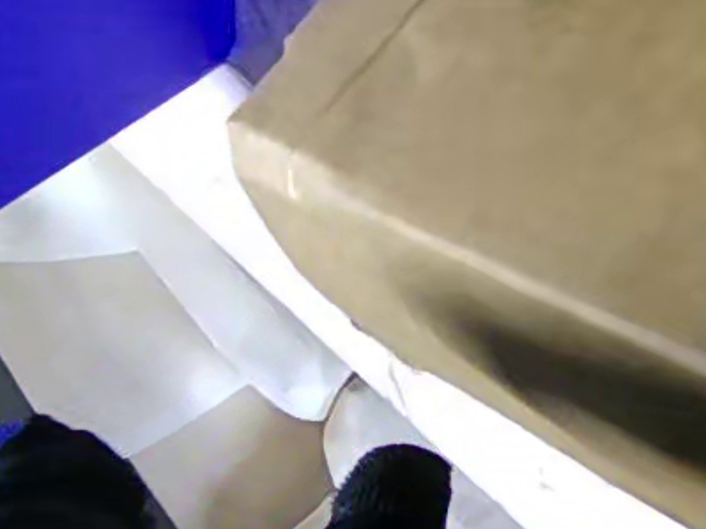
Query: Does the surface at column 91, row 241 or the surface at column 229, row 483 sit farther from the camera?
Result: Between the surface at column 91, row 241 and the surface at column 229, row 483, the greater distance from the camera belongs to the surface at column 91, row 241.
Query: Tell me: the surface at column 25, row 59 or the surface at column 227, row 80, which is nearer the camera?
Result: Of the surface at column 25, row 59 and the surface at column 227, row 80, the shallower in depth is the surface at column 25, row 59.
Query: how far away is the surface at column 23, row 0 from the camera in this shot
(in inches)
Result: From the lens, the surface at column 23, row 0 is about 11.1 inches away.
